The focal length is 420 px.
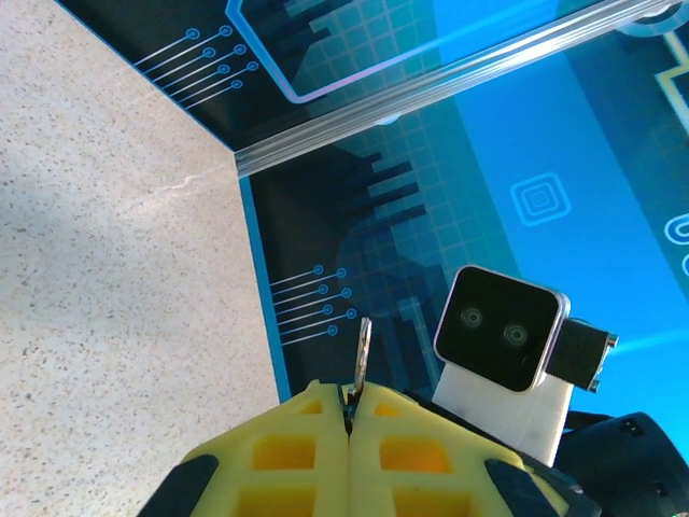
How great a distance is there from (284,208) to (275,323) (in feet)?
0.718

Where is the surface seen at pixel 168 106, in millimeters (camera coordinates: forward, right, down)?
(606, -256, -221)

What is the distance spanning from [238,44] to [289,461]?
2.082 ft

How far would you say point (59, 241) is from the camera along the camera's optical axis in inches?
14.08

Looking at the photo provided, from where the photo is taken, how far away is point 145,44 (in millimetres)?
552

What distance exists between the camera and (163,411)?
16.13 inches

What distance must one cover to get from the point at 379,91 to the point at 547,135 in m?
0.295

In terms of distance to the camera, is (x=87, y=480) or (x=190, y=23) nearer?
(x=87, y=480)

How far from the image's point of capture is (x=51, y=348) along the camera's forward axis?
1.050 feet

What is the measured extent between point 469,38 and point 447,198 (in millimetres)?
264

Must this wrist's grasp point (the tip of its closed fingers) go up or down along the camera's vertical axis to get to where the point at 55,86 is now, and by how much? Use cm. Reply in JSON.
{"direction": "up", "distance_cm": 20.3}

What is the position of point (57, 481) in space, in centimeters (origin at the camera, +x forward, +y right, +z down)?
(29.3, -20.3, 15.8)

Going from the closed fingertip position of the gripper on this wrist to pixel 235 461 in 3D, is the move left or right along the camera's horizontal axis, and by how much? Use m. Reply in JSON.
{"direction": "left", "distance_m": 0.018}

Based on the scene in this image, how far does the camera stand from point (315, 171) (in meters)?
0.798

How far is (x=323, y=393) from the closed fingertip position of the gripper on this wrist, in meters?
0.012

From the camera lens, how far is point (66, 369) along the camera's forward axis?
1.069 feet

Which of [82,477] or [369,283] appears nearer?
[82,477]

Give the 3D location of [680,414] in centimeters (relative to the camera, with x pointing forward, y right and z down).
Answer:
(54.4, 44.1, 20.5)

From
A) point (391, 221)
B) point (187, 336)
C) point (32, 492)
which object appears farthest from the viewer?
point (391, 221)

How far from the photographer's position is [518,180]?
67.9 cm

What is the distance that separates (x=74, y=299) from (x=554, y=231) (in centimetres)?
63.1

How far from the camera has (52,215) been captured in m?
0.359

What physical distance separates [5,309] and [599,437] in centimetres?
38.3

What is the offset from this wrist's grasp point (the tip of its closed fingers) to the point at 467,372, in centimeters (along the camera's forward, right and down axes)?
(7.5, 4.8, 1.2)

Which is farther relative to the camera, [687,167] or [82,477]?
[687,167]

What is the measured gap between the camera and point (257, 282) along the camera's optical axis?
0.726 m

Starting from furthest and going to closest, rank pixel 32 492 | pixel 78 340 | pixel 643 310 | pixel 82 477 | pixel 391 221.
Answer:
pixel 391 221
pixel 643 310
pixel 78 340
pixel 82 477
pixel 32 492
